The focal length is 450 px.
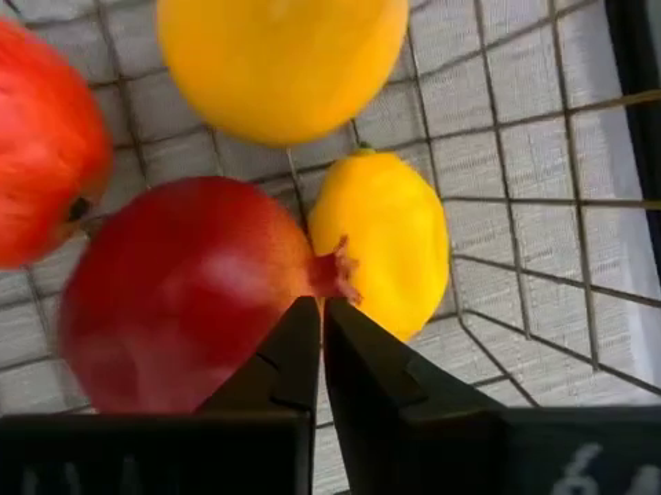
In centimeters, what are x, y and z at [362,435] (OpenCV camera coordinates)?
(0.5, 3.1, 7.4)

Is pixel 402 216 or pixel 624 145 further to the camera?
pixel 624 145

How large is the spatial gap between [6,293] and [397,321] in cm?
15.7

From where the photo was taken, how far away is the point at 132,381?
0.410 feet

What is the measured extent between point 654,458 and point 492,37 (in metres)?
0.190

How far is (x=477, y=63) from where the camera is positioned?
192 mm

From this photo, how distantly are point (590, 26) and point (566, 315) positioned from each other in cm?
12.5

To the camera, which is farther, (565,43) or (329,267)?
(565,43)

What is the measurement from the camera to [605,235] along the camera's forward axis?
0.212 m

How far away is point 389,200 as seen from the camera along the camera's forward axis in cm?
16.1

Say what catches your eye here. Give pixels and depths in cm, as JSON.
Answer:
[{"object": "dark red pomegranate", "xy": [185, 296], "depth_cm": 12.2}, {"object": "lemon", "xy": [382, 261], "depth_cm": 16.1}]

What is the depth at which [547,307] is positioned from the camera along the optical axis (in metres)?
0.212

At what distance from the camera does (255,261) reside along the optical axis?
12.7 centimetres

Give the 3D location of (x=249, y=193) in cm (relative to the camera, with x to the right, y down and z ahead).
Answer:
(-2.6, -1.7, 14.2)

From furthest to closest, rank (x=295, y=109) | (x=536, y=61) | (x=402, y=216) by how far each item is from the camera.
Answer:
(x=536, y=61) > (x=402, y=216) > (x=295, y=109)

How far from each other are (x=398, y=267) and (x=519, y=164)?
0.264ft

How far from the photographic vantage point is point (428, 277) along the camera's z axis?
16.8 centimetres

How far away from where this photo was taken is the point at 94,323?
12.7 cm
